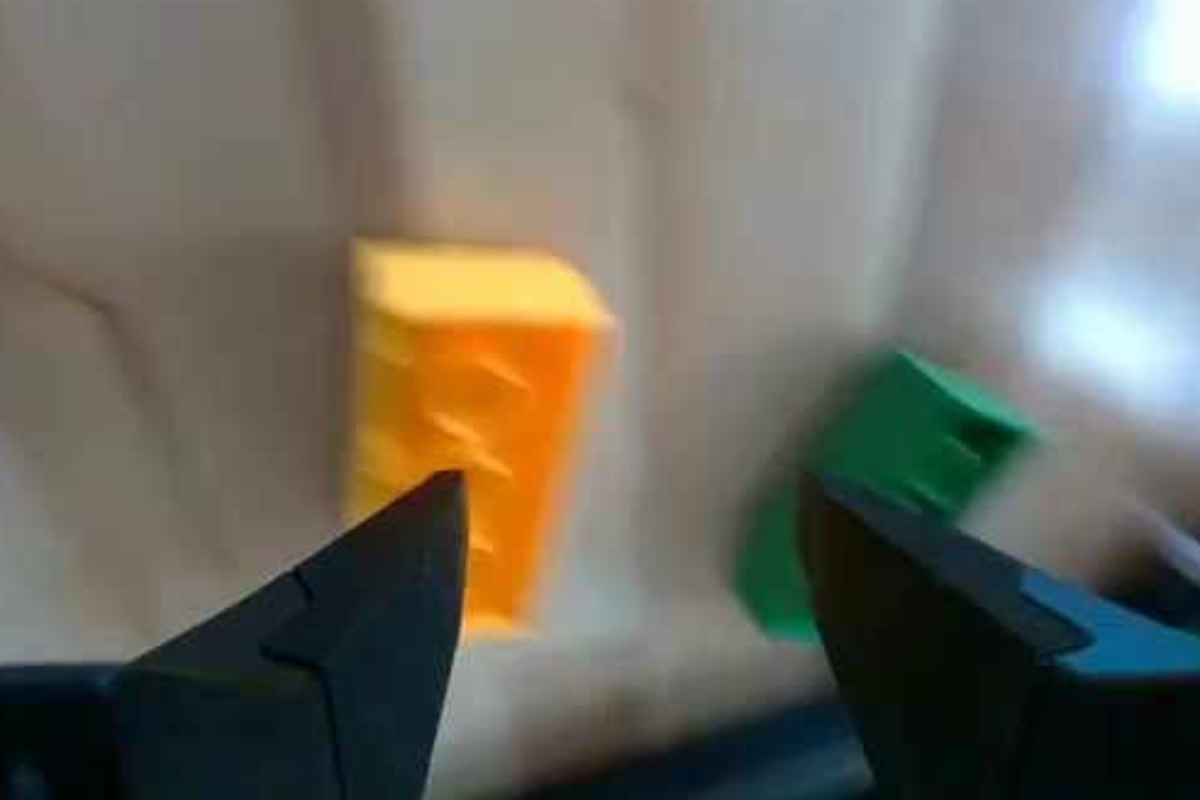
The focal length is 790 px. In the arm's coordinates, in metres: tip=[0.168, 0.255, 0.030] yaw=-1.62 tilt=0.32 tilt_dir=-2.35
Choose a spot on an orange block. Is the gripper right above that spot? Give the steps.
Orange block: pixel (467, 423)
Spot straight below the gripper: (599, 415)
Error right in the image ≈ -0.021 m
Error up in the image ≈ 0.003 m
Image right, in the arm's axes = (cos(yaw), sin(yaw)) = (cos(-1.62), sin(-1.62)) = (-0.049, -0.999)
Image up, in the arm's axes = (-sin(yaw), cos(yaw)) = (0.999, -0.049)
Move = error right × image right + error up × image up = -0.021 × (-0.049, -0.999) + 0.003 × (0.999, -0.049) = (0.004, 0.021) m
Target = tip + move = (0.168, 0.255) + (0.004, 0.021) = (0.172, 0.276) m
Distance to move = √(0.004² + 0.021²) = 0.021 m
Lined up (within 0.02 m)? 0.021 ≥ 0.02, so no
